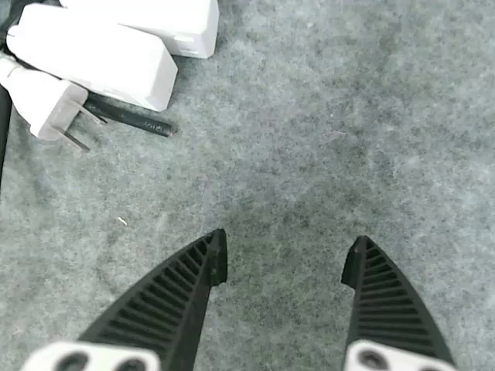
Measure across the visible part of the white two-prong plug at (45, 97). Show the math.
Actual size ≈ 2.2 cm
Opposite edges: (31, 132), (55, 77)
Size in the image = √((55 − 31)² + (132 − 77)²) = 60 px
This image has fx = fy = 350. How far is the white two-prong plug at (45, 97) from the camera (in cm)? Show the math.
Distance = focal length × actual size ÷ size in the image = 350 × 2.2 ÷ 60 = 12.8 cm
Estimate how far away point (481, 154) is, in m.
0.143
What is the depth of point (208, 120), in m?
0.143
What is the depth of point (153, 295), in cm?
8.8
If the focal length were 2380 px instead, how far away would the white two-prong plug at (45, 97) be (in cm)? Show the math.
Distance = focal length × actual size ÷ size in the image = 2380 × 2.2 ÷ 60 = 87.3 cm
